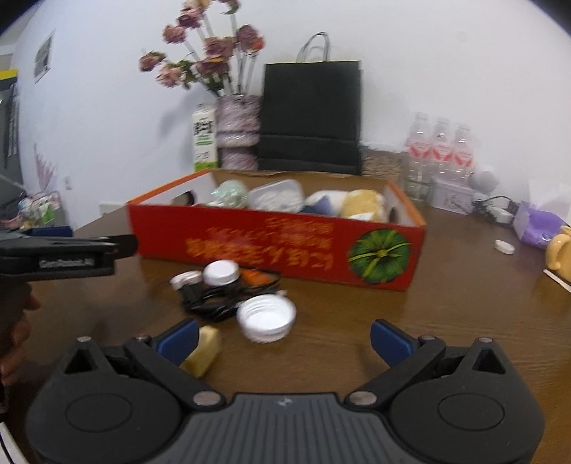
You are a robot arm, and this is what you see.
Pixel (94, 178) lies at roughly 1.09 m from the camera.
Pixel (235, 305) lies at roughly 0.22 m from the camera.
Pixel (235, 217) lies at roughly 0.25 m from the camera.
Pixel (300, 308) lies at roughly 0.23 m from the camera.
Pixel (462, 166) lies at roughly 0.55 m from the camera.
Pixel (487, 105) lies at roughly 0.48 m from the camera.
